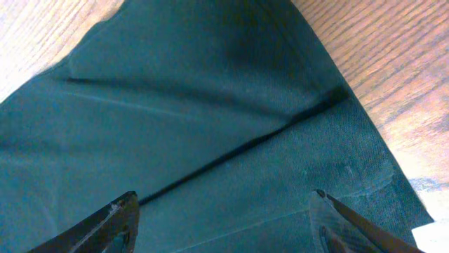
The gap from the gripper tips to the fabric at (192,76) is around 131 mm.
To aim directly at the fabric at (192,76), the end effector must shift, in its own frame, up.
